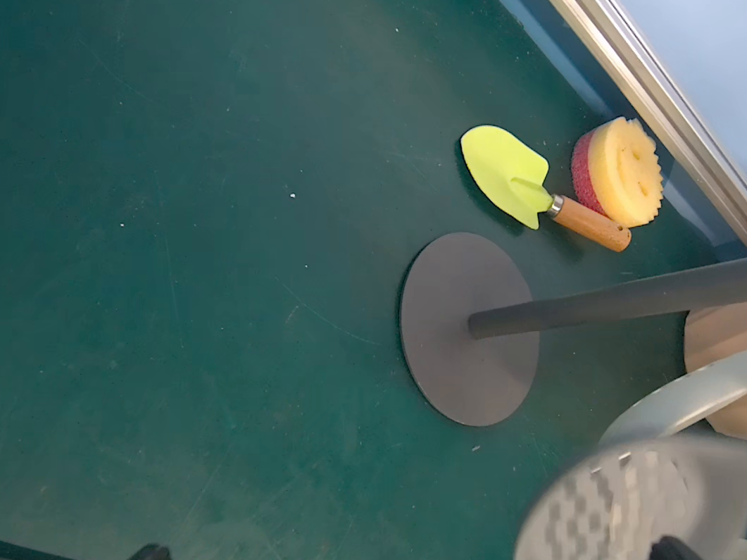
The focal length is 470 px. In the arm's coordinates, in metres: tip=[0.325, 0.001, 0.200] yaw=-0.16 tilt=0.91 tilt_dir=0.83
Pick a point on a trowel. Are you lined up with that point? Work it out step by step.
Trowel: pixel (506, 178)
Spot straight below the gripper: (200, 467)
Gap right in the image ≈ 0.221 m
Gap up in the image ≈ 0.203 m
Image right, in the arm's axes = (cos(yaw), sin(yaw)) = (cos(-0.16), sin(-0.16)) = (0.987, -0.159)
Image up, in the arm's axes = (-sin(yaw), cos(yaw)) = (0.159, 0.987)
Move = gap right * image right + gap up * image up = 0.221 * (0.987, -0.159) + 0.203 * (0.159, 0.987) = (0.250, 0.165) m
Target = tip + move = (0.325, 0.001) + (0.250, 0.165) = (0.575, 0.166) m
Distance to move = sqrt(0.250^2 + 0.165^2) = 0.300 m
Lined up (within 0.02 m)? 0.300 >= 0.02, so no
